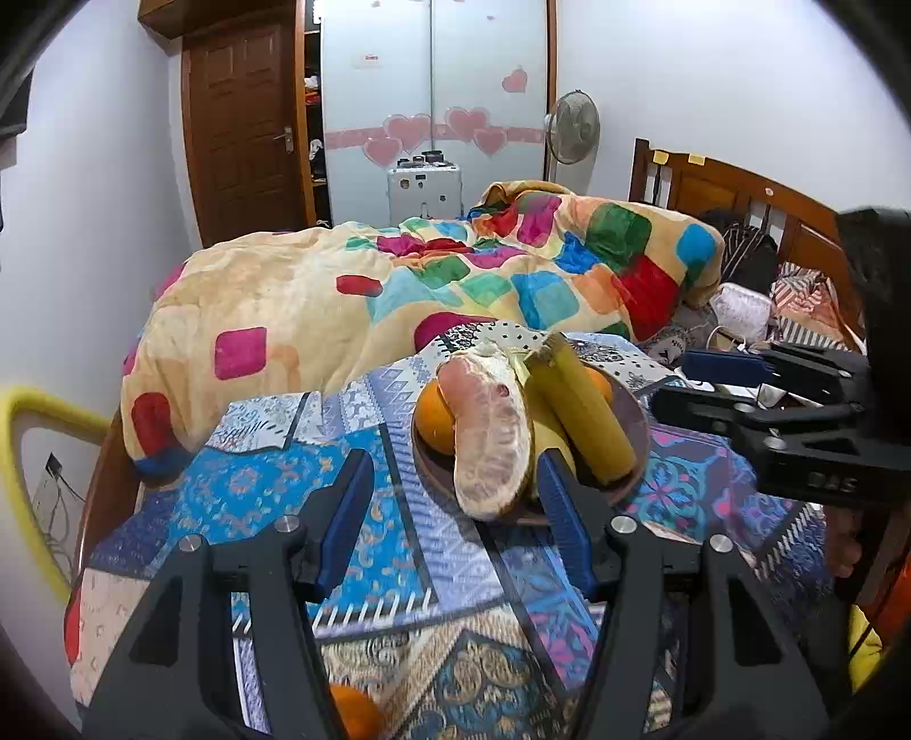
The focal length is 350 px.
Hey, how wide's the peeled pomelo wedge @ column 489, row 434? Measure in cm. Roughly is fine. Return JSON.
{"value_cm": 5}

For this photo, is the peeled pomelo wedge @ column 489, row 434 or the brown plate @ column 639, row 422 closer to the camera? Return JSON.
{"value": "peeled pomelo wedge"}

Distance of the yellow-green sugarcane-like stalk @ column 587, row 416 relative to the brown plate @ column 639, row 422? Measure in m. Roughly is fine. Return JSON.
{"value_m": 0.09}

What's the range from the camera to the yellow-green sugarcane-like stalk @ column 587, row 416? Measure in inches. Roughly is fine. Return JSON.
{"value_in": 8}

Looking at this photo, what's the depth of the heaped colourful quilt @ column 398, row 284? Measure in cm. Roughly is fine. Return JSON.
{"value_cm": 54}

